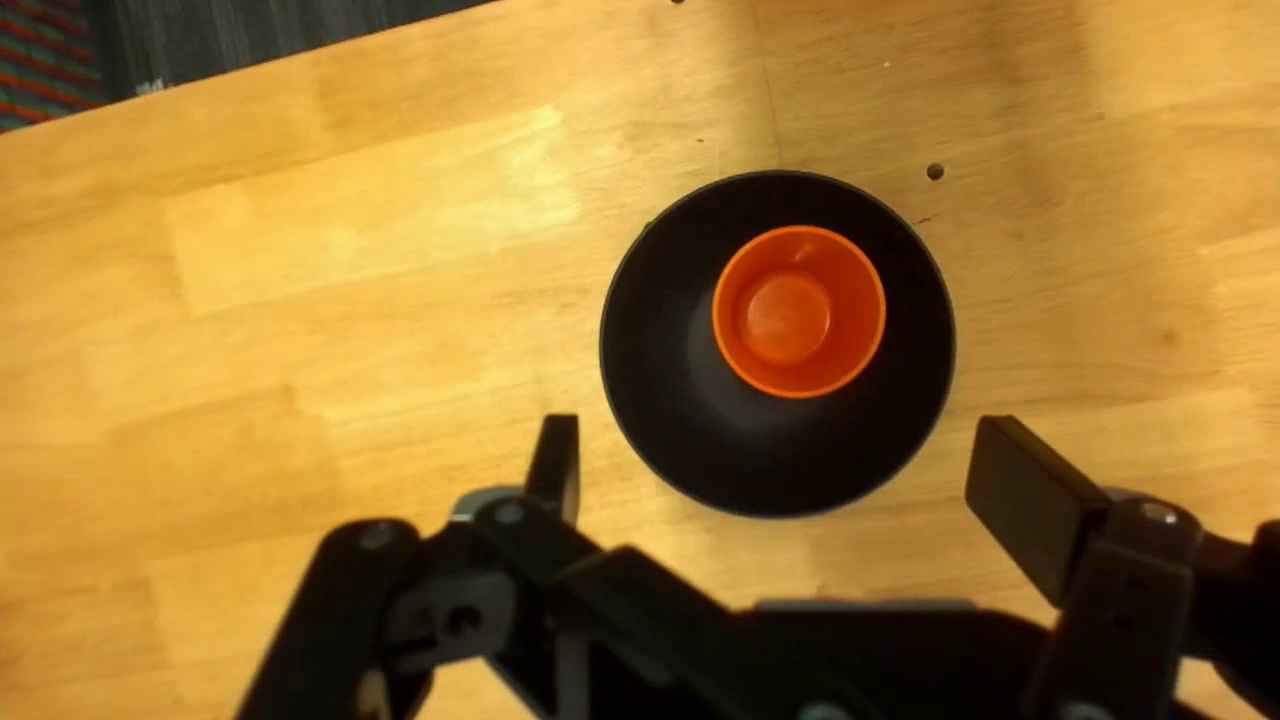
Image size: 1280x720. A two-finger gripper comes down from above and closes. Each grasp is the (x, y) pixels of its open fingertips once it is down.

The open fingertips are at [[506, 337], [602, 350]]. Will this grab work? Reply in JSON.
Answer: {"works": false, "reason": "finger_hits_object"}

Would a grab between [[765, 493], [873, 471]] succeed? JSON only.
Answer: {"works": false, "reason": "too_narrow"}

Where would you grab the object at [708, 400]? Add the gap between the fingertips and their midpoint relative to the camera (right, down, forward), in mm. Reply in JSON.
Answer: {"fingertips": [[735, 391], [758, 533]], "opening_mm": 78, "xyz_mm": [56, 54, 393]}

